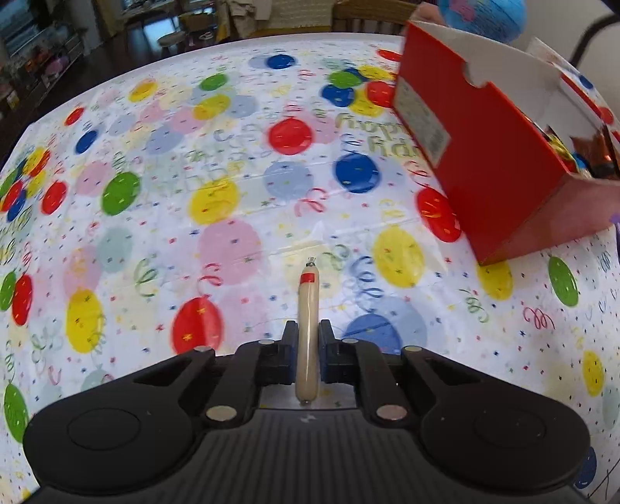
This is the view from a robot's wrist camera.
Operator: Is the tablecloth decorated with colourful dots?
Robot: Yes, it is
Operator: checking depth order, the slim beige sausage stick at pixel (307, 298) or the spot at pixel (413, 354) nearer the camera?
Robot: the spot at pixel (413, 354)
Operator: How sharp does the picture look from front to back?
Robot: The middle of the table is fairly clear, while the background is softer and a bit blurry.
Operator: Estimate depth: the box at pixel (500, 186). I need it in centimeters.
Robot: roughly 15.9 centimeters
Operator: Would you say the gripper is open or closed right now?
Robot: Nearly closed, around a thin stick
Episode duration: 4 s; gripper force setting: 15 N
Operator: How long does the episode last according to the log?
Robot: The episode lasts 4 seconds.
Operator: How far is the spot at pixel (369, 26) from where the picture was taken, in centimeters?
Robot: roughly 63.1 centimeters
